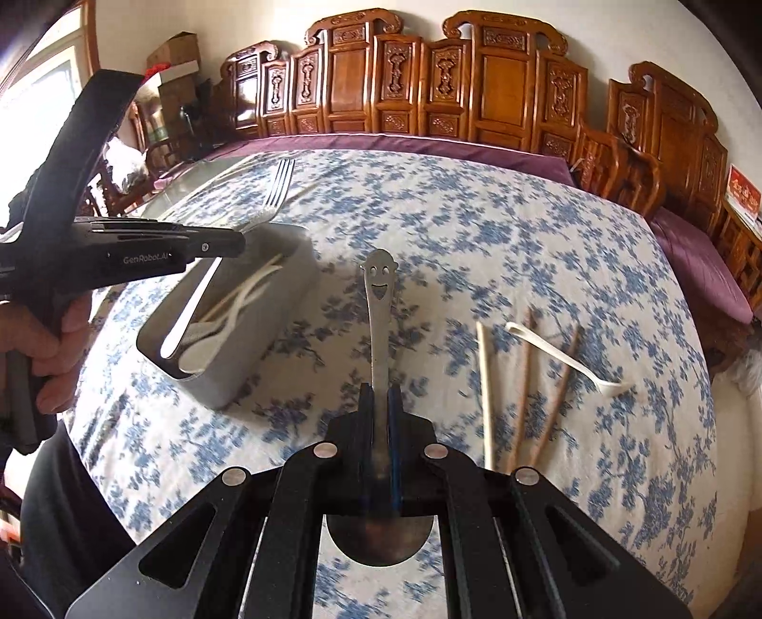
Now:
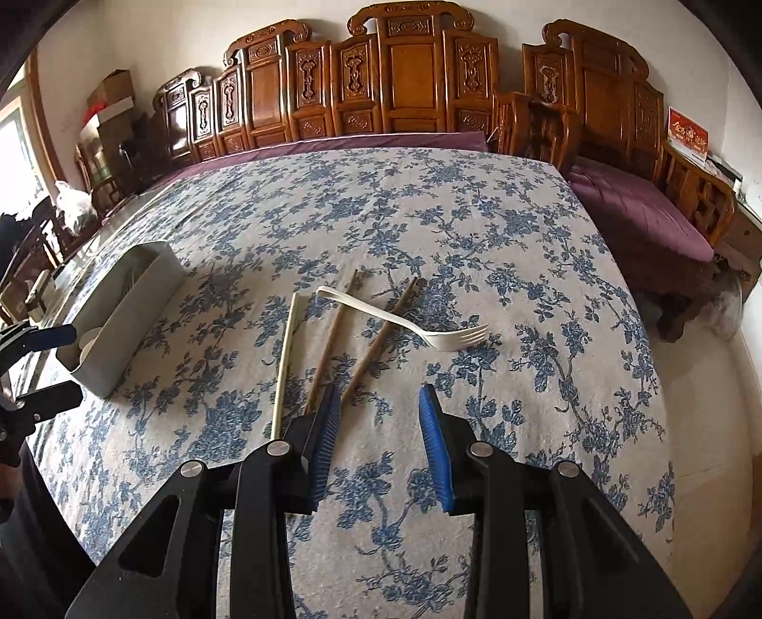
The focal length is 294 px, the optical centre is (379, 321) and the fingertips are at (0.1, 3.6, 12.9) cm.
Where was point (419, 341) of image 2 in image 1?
[590, 386]
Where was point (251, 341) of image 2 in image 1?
[440, 368]
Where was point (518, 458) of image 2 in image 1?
[645, 480]
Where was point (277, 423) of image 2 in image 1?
[491, 458]
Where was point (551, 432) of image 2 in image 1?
[662, 464]
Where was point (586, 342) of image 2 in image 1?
[680, 397]
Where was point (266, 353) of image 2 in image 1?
[463, 384]
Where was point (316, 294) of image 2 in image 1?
[501, 327]
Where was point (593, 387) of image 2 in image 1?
[683, 432]
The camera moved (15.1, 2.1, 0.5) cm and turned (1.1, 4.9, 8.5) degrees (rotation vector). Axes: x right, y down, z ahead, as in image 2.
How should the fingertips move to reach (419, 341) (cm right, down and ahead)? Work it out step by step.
In image 1: (590, 386)
Lens distortion: too large to triangulate
Depth: about 22.7 cm
Right of the camera = (x - centre x) * depth / focal length = (419 - 379) * 22.7 / 294 = 3.1 cm
Down from the camera = (y - centre y) * depth / focal length = (341 - 321) * 22.7 / 294 = 1.5 cm
From the fingertips = (right, down, depth) - fingertips = (3.1, 1.5, 22.7) - (0.1, 3.6, 12.9) = (3.0, -2.1, 9.8) cm
Would closing now pinch that exact spot? no
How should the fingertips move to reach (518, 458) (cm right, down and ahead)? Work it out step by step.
In image 1: (645, 480)
Lens distortion: too large to triangulate
Depth: about 15.8 cm
Right of the camera: about 8.9 cm
Down from the camera: about 8.8 cm
From the fingertips = (right, down, depth) - fingertips = (8.9, 8.8, 15.8) - (0.1, 3.6, 12.9) = (8.8, 5.2, 2.9) cm
Would closing now pinch that exact spot? no
